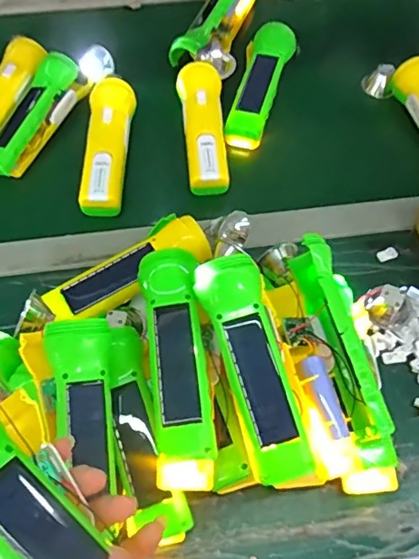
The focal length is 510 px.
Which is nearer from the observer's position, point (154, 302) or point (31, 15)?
point (154, 302)

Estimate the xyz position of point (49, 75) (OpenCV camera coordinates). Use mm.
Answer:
(-187, -239, 605)

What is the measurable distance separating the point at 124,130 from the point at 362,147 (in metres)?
0.33

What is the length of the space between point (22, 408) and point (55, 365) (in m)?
0.09

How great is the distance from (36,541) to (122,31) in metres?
0.66

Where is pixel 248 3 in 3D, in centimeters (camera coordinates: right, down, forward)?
(5.6, -39.1, 74.4)

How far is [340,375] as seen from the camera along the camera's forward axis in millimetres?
413

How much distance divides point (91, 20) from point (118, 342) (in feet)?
1.76

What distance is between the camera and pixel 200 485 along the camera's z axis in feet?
1.24

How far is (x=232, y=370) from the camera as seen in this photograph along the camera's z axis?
0.37 meters

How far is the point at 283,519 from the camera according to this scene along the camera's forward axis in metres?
0.40

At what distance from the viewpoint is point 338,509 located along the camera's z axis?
41.0 centimetres

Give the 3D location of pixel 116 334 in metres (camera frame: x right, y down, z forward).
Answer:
(-0.076, 0.045, 0.420)

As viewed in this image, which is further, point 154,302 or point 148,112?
point 148,112

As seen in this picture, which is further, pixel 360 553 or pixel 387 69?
pixel 387 69

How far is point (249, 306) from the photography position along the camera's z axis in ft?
1.24

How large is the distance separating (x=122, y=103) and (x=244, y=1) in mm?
286

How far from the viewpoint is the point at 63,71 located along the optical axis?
603mm

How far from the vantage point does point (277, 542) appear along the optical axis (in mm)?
395

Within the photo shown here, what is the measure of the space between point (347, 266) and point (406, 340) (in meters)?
0.09

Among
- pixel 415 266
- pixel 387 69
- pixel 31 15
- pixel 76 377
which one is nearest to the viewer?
pixel 76 377

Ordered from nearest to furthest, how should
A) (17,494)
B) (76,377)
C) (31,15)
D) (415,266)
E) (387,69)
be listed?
(17,494) → (76,377) → (415,266) → (387,69) → (31,15)

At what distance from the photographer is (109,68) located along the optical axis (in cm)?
65.9
